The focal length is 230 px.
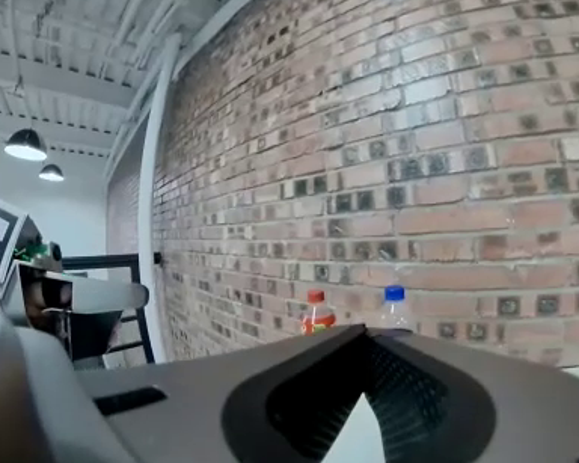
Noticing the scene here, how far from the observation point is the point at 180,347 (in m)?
1.556

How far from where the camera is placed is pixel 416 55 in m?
0.396

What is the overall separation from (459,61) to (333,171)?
0.418m

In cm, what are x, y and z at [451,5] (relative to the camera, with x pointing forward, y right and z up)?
(30.9, 36.1, 58.3)

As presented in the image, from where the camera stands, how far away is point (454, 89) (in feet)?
1.130

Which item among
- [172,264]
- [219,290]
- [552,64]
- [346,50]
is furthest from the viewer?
[172,264]

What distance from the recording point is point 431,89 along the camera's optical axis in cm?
38.1

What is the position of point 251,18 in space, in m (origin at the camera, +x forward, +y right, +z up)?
(0.939, -0.283, 1.081)

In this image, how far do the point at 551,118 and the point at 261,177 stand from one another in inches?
32.64

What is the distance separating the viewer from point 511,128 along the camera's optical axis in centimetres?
27.0

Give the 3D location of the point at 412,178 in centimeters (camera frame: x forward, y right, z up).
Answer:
(43.2, 26.2, 11.5)

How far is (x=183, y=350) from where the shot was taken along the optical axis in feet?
4.964

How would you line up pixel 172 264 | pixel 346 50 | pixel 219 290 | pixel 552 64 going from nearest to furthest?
1. pixel 552 64
2. pixel 346 50
3. pixel 219 290
4. pixel 172 264

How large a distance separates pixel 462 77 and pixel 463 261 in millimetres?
411

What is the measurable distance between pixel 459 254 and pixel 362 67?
1.797 feet

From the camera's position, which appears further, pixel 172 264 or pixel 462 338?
pixel 172 264

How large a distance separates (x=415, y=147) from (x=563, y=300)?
45.4 cm

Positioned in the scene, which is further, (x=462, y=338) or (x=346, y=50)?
(x=346, y=50)

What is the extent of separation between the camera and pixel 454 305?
1.238ft

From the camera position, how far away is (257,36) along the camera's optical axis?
0.879 meters

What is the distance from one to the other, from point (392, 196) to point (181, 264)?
1289 millimetres

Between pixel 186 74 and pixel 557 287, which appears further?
pixel 186 74

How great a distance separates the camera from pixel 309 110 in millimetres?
641
